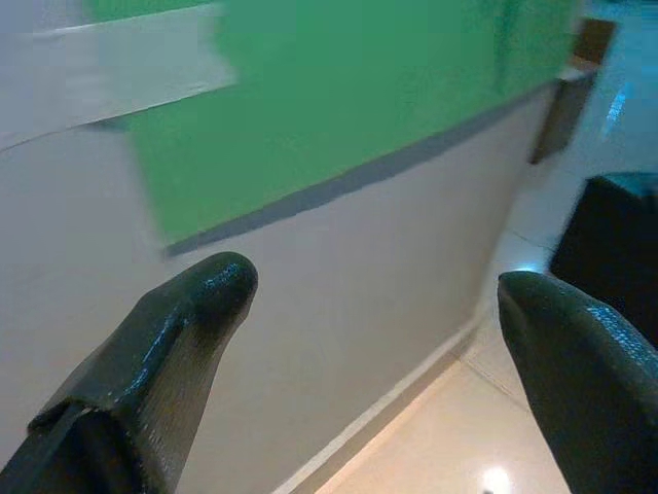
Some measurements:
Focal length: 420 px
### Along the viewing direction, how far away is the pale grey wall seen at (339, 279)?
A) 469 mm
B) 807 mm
A

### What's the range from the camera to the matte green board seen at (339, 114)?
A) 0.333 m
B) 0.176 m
A

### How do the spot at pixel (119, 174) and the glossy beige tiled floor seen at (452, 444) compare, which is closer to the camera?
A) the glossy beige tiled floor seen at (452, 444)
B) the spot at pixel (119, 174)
B

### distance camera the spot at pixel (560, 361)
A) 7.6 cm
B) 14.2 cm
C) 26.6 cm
A

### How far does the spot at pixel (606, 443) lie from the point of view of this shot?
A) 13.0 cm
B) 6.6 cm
B

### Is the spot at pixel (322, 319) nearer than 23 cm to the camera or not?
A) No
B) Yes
A

